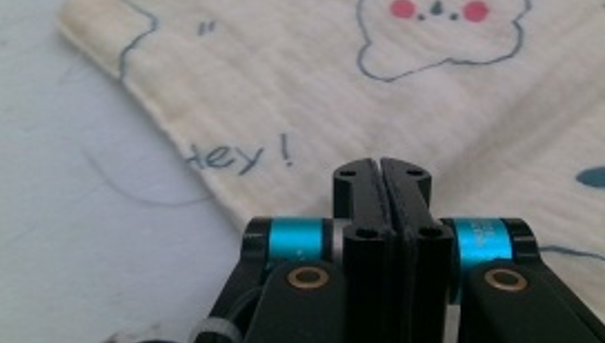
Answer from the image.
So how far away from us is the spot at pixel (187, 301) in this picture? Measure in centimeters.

10.9 centimeters

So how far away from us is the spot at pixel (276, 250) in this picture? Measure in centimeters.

8.3 centimeters

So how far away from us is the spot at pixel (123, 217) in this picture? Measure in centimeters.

12.2 centimeters

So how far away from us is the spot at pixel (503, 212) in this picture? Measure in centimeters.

9.4 centimeters

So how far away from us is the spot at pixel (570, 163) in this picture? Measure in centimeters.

10.1 centimeters

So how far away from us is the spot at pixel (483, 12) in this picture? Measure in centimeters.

14.4 centimeters

